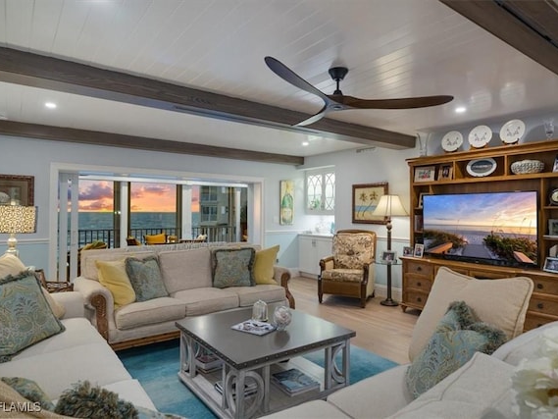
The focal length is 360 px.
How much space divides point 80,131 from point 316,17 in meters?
4.16

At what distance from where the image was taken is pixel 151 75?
9.56 ft

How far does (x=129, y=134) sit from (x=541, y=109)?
5.23 m

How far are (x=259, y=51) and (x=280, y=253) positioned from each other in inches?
204

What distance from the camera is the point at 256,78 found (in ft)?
9.74

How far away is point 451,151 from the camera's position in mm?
4503

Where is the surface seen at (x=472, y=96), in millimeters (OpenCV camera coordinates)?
(1816, -1059, 3317)

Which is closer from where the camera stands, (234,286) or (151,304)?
(151,304)

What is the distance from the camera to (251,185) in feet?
23.6

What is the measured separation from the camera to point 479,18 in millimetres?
1607

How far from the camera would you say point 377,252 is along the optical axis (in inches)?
225

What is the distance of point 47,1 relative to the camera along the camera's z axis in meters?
1.92

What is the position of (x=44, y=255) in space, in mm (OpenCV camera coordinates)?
(-3210, 632, 4984)

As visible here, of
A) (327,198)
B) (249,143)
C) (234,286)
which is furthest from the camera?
(327,198)

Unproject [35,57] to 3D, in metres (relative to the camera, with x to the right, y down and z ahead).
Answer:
(-1.70, -1.06, 2.55)

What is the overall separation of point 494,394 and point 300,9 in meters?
1.94

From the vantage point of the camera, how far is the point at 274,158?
272 inches

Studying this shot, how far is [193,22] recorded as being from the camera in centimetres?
210

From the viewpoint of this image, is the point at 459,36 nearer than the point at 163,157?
Yes

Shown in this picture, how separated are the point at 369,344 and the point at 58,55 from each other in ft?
11.8

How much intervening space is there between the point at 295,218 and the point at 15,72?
5.50m

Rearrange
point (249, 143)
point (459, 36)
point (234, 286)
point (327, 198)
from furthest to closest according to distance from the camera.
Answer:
point (327, 198)
point (249, 143)
point (234, 286)
point (459, 36)

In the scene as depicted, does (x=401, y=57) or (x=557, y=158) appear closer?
(x=401, y=57)
